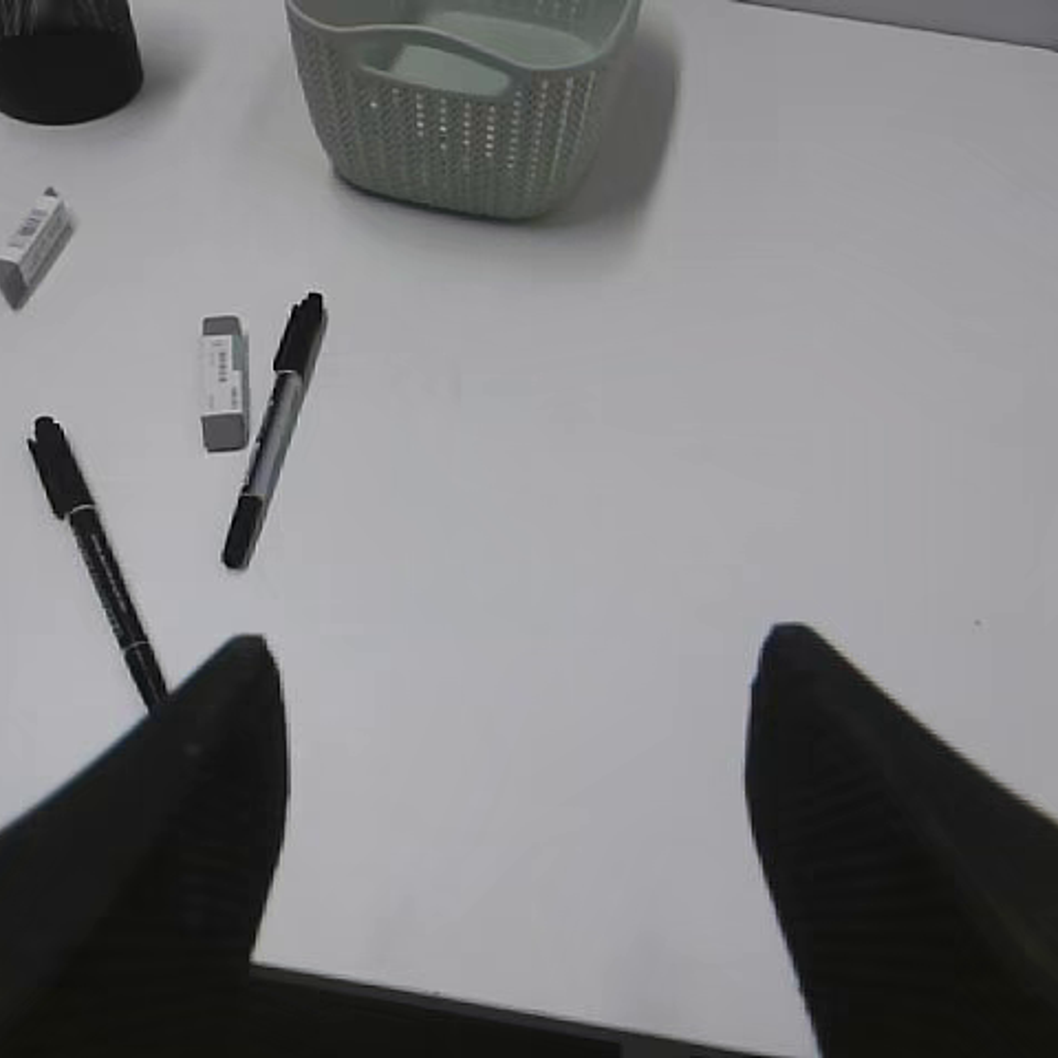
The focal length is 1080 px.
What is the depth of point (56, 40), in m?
0.511
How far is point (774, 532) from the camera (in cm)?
41.6
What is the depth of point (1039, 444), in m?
0.456
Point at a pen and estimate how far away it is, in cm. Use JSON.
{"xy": [307, 318], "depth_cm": 45.6}
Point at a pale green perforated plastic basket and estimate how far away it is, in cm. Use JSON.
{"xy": [450, 104], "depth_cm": 45.8}
